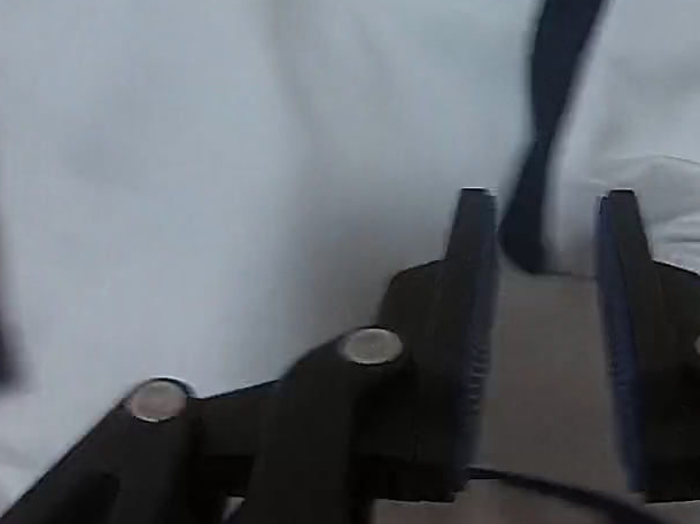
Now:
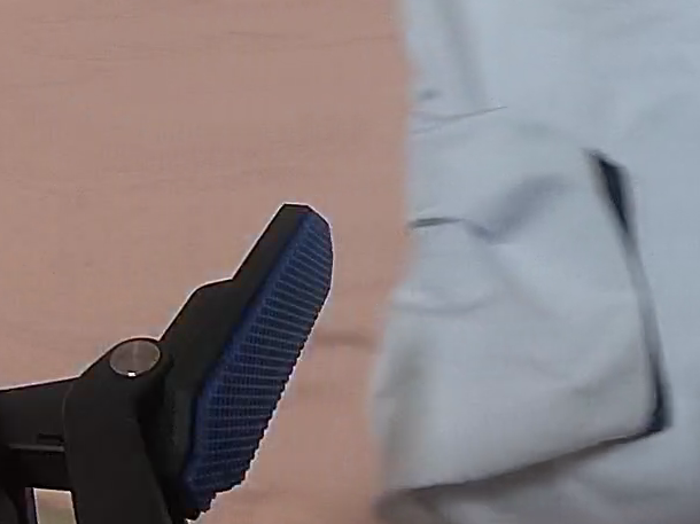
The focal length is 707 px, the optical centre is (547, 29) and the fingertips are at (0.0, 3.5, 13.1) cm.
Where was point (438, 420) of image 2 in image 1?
out of view
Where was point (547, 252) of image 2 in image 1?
out of view
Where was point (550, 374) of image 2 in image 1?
out of view
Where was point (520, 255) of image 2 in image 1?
out of view
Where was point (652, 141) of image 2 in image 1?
[21, 15]
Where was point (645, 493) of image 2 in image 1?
[31, 456]
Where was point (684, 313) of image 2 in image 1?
[41, 244]
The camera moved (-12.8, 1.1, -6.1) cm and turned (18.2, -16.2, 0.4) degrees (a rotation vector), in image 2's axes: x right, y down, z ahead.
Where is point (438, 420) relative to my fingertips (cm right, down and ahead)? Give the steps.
In image 1: out of view, so can't triangulate
Estimated depth ≈ 14.6 cm
Right of the camera ≈ -2.5 cm
Down from the camera ≈ 9.1 cm
From the fingertips = (right, down, depth) − fingertips = (-2.5, 9.1, 14.6) − (0.0, 3.5, 13.1) = (-2.5, 5.6, 1.5) cm
Between the fingers? no
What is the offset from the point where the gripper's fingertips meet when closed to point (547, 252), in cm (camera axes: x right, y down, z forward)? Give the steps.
In image 1: out of view, so can't triangulate
Estimated depth ≈ 18.7 cm
Right of the camera ≈ 0.0 cm
Down from the camera ≈ 6.1 cm
From the fingertips = (right, down, depth) − fingertips = (0.0, 6.1, 18.7) − (0.0, 3.5, 13.1) = (0.0, 2.6, 5.6) cm
Between the fingers? no
